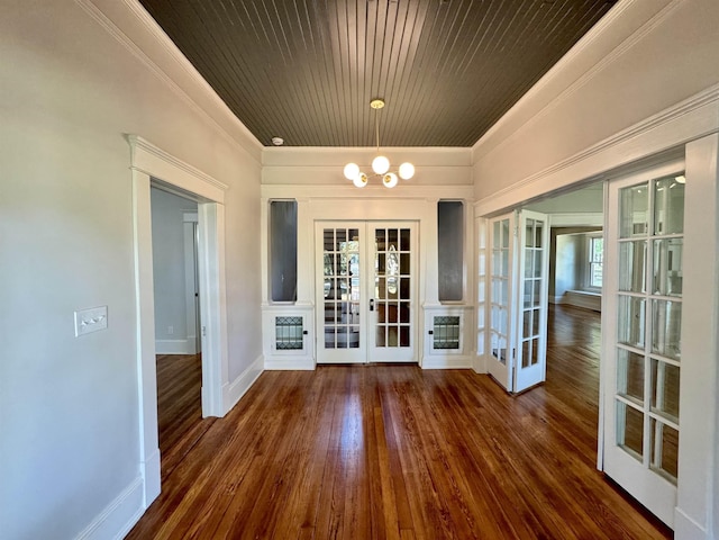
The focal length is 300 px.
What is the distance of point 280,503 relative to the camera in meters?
1.88

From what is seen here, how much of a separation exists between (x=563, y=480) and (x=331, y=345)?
2.88 m

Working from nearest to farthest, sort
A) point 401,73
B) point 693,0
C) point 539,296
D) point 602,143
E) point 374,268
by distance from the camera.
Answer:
point 693,0 → point 602,143 → point 401,73 → point 539,296 → point 374,268

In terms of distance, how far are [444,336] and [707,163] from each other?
3.15 metres

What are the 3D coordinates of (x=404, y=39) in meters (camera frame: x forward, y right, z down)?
(2.03, 0.31, -1.57)

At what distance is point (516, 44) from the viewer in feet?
6.70

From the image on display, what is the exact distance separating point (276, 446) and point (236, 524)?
724 millimetres

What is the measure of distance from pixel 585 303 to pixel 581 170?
904 centimetres

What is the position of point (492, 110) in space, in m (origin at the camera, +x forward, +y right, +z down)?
(2.97, 1.33, -1.59)

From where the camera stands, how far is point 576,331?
6.38 meters

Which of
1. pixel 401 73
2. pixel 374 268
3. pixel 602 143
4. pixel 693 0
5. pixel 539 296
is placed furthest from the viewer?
pixel 374 268

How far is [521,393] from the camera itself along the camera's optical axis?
11.0 ft

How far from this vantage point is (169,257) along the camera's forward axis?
4605 mm

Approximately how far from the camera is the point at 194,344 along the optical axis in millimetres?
4676

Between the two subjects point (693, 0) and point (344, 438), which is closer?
point (693, 0)

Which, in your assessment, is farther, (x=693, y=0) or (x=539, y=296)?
(x=539, y=296)

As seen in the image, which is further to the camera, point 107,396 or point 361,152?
point 361,152

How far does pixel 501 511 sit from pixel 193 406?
2906 millimetres

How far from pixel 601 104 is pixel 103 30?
9.69 ft

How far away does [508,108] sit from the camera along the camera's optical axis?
2.92 m

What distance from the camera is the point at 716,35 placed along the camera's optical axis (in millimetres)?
1325

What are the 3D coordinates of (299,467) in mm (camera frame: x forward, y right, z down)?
(2195, -444, 1456)

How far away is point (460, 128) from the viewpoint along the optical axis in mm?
3404
